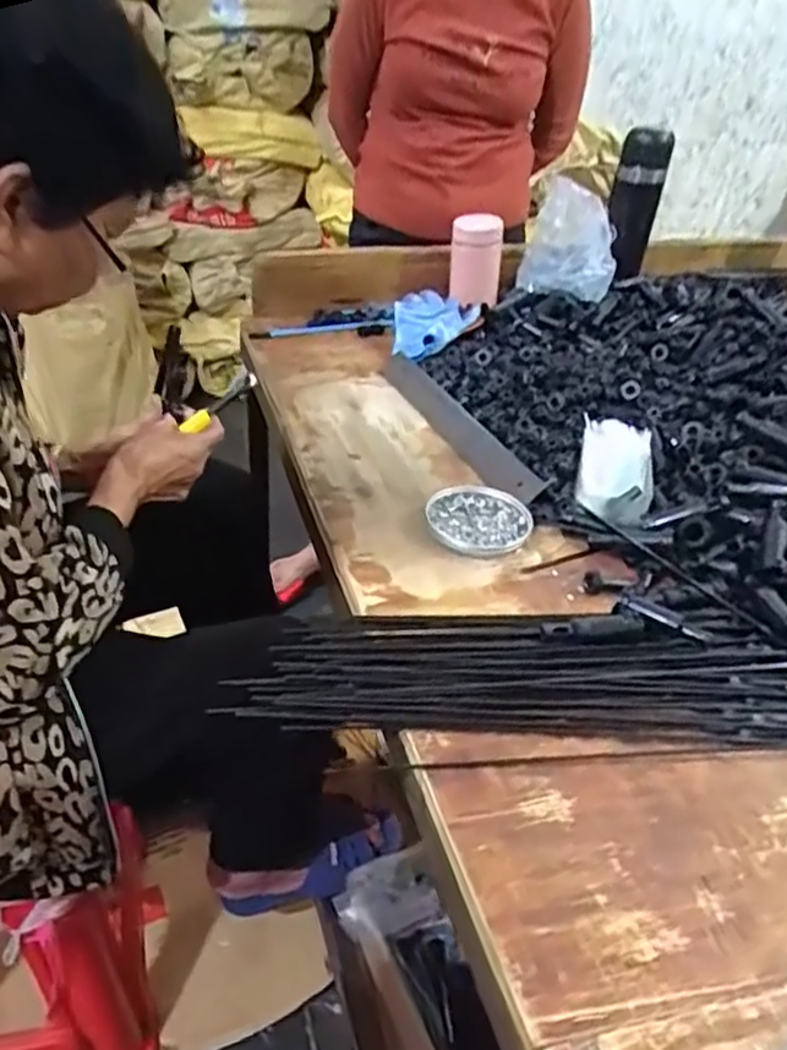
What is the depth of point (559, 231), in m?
1.02
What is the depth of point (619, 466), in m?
0.70
